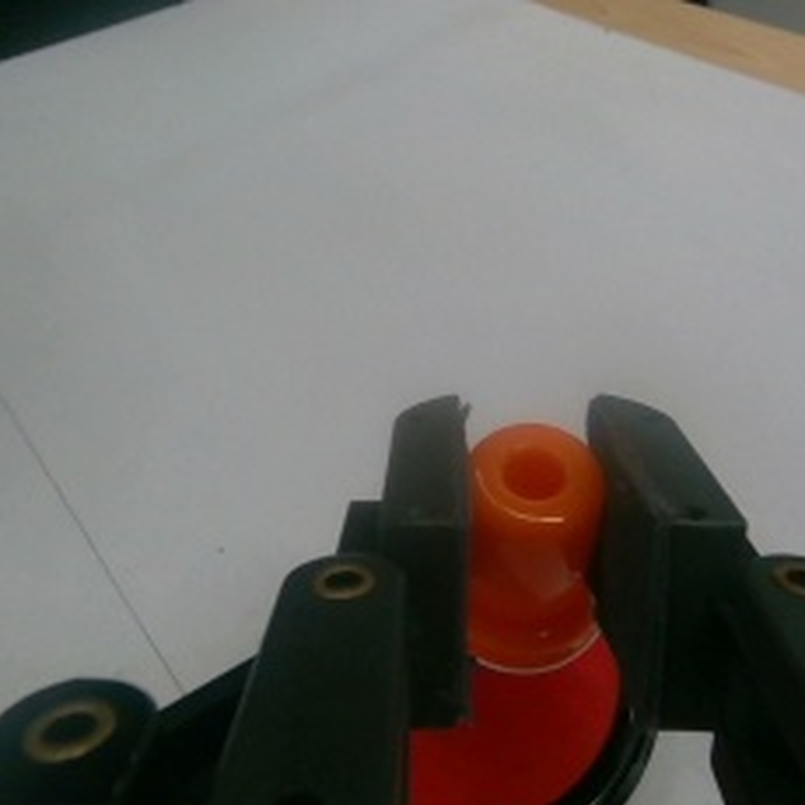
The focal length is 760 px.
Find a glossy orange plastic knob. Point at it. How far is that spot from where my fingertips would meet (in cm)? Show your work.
Where the fingertips would meet: pixel (521, 463), depth ≈ 11.2 cm
Glossy orange plastic knob: pixel (537, 474), depth ≈ 9.5 cm
Ahead = object depth − fingertip depth = 9.5 − 11.2 = -1.7 cm
Right of the fingertips ≈ 0.1 cm
Down from the fingertips ≈ 0.0 cm
Distance = √(ahead² + right² + down²) = √((-1.7)² + 0.1² + 0.0²) = 1.7 cm
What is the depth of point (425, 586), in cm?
7.6
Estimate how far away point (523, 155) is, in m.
0.279
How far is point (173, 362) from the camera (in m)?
0.214
